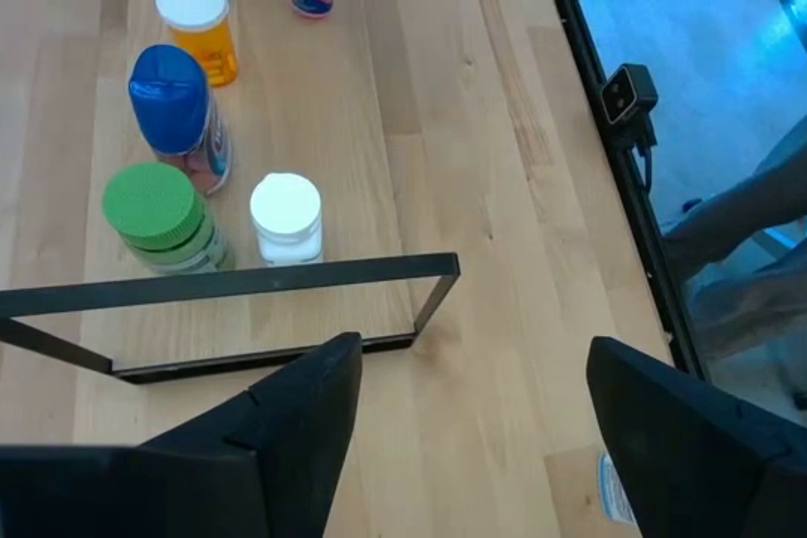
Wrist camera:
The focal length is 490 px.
Q: If the white-capped medicine bottle seen at 284,201 were moved to the other side of the ribbed cap seen at 154,209, which way would it travel in the picture, left or right?
A: left
Q: Does moving the white-capped medicine bottle seen at 284,201 a short way to the left in the image take it farther from the ribbed cap seen at 154,209?
A: no
Q: If the image were rotated 180 degrees, which side would the blue-capped bottle seen at 171,97 be on, left or right?
A: right
Q: In a y-up frame laid over the photo, is the y component of the offset vector from the ribbed cap seen at 154,209 toward the blue-capped bottle seen at 171,97 negative or positive?
A: positive
